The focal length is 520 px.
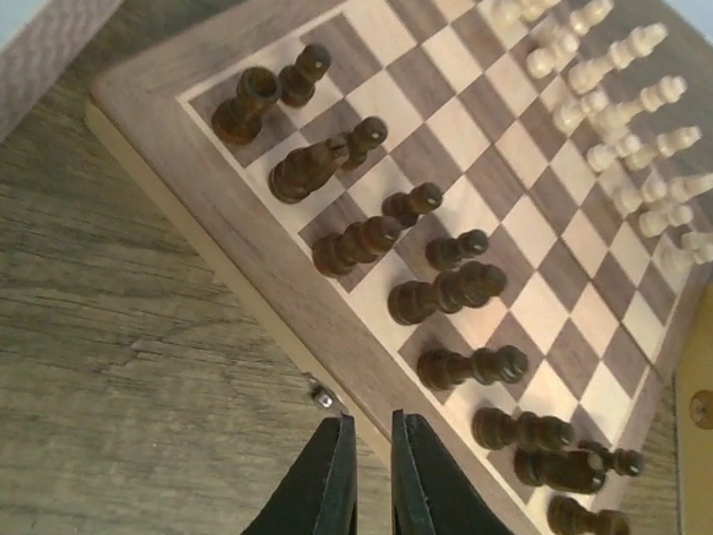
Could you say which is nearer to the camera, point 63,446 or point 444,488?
point 444,488

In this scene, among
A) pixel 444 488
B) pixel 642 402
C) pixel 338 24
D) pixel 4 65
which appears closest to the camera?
pixel 444 488

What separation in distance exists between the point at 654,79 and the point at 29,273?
1.520 feet

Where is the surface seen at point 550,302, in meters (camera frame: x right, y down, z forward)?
(0.097, 0.017, 0.256)

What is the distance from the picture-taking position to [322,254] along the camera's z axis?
19.5 cm

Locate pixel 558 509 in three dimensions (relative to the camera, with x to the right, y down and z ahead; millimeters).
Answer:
(89, 107, 227)

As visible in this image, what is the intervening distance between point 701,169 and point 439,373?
0.366 metres

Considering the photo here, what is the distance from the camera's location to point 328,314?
0.640 ft

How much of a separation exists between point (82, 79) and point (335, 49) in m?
0.101

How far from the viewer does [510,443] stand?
0.208 meters

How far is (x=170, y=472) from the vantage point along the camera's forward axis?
180mm

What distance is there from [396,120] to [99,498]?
0.184 metres

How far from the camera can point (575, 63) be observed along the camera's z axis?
12.44 inches

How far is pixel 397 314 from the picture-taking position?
205 mm

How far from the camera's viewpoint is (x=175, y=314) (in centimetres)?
19.2

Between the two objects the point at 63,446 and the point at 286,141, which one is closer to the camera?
the point at 63,446

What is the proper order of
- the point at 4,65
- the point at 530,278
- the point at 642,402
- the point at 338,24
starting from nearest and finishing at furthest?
1. the point at 4,65
2. the point at 338,24
3. the point at 530,278
4. the point at 642,402

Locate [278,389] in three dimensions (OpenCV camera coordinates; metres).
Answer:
(-0.030, 0.048, 0.205)

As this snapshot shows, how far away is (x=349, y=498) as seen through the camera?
2.86 inches

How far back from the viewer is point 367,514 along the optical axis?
8.33 inches

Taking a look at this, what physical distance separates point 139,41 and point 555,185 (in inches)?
8.43

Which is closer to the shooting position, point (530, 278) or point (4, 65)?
point (4, 65)

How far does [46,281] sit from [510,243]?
19.6 centimetres
